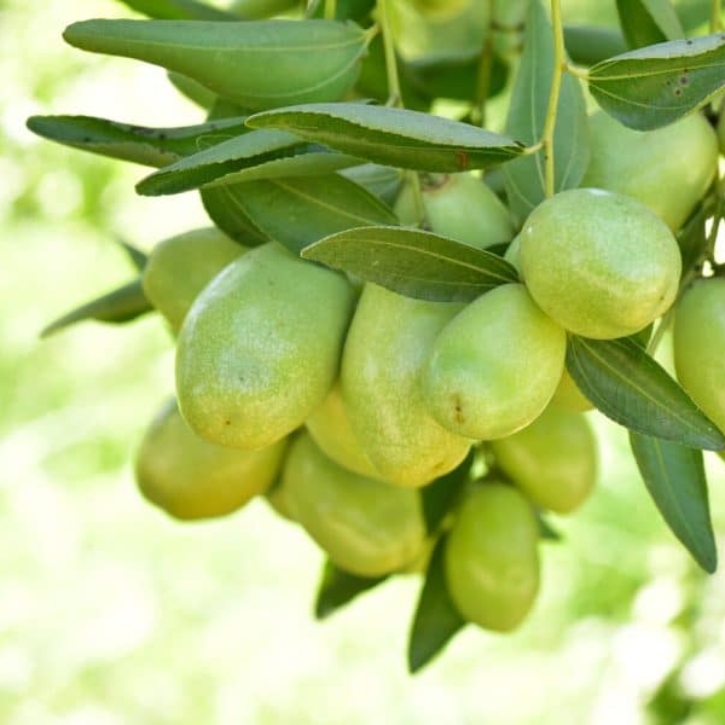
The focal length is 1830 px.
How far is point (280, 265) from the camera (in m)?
0.359
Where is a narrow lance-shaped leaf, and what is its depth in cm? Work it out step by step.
Position in the image: (239, 54)
Endpoints: (63, 35), (358, 67)
Apparent size = √((358 − 63)² + (67 − 35)²) = 297 px
True size ≈ 5.9 cm
Depth = focal length × true size / apparent size = 1830 × 5.9 / 297 = 36.4 cm
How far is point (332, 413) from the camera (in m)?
0.374
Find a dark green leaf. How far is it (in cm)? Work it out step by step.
Position in the image: (393, 137)
Endpoints: (250, 117), (518, 154)
Apparent size = √((518 − 250)² + (154 − 117)²) = 271 px
True size ≈ 4.8 cm
Depth = focal length × true size / apparent size = 1830 × 4.8 / 271 = 32.4 cm
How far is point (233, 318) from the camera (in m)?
0.349
